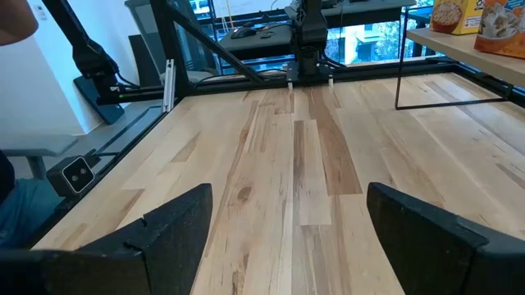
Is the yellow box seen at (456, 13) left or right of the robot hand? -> right
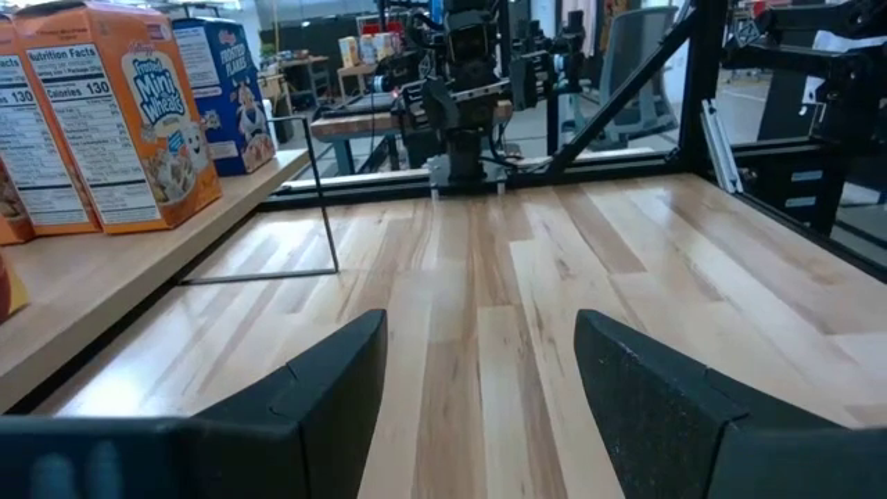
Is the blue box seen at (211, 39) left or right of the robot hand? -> left
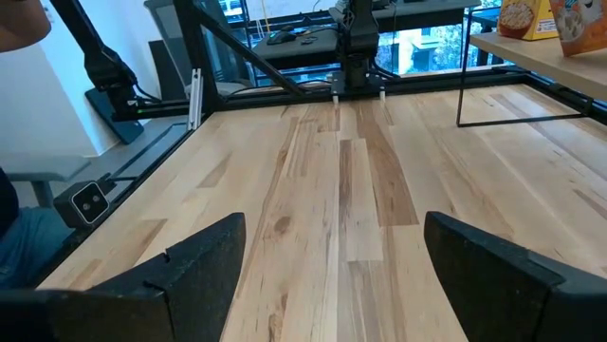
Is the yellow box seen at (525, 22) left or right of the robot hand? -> right
